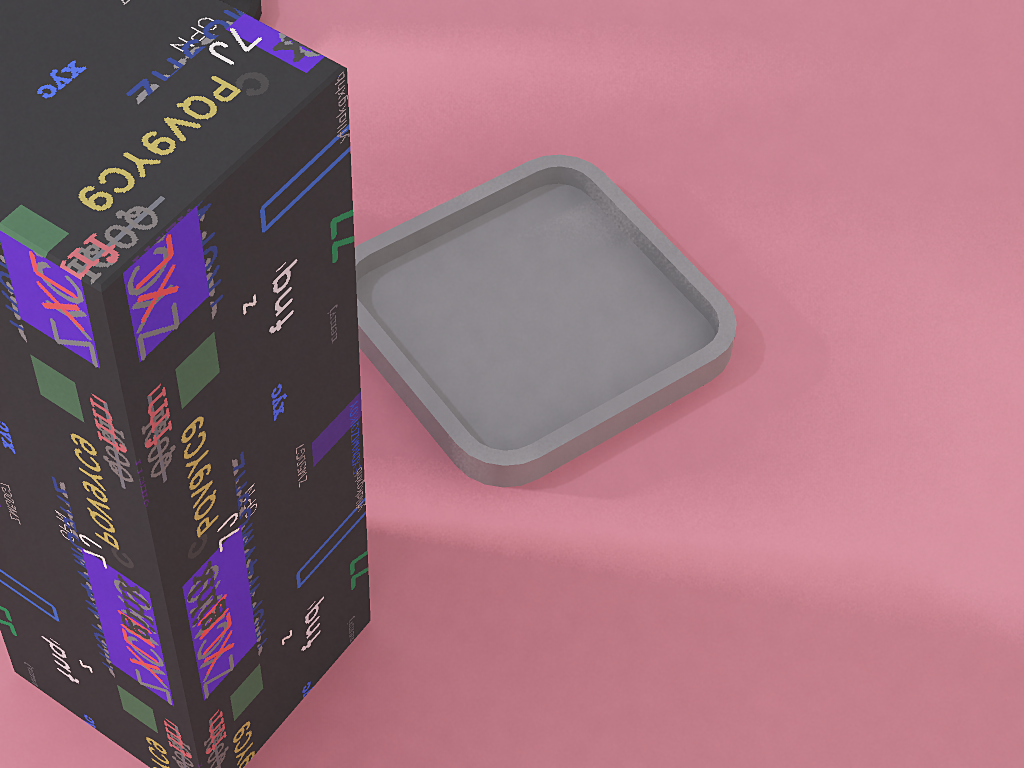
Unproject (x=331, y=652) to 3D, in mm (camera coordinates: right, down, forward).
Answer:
(-48, 71, 519)

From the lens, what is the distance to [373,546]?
54.8cm

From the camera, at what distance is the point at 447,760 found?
0.509 metres

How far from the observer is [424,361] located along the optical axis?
1.914 feet

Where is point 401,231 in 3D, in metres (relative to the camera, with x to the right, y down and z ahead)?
(-0.034, -0.047, 0.603)

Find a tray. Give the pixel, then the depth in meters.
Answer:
[536, 319], 0.594 meters

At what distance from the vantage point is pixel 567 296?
0.600 meters

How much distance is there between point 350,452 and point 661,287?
171mm

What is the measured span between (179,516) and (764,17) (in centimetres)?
35.7

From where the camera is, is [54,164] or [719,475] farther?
[719,475]

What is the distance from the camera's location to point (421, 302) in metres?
0.597

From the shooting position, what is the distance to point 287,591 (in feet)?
1.545

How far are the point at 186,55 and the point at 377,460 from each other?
0.710 ft

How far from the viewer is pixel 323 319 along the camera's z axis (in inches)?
16.26

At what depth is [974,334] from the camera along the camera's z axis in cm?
60.1

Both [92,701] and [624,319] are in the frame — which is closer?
[92,701]

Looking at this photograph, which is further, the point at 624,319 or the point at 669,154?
the point at 669,154

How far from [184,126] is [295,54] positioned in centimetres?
2.7
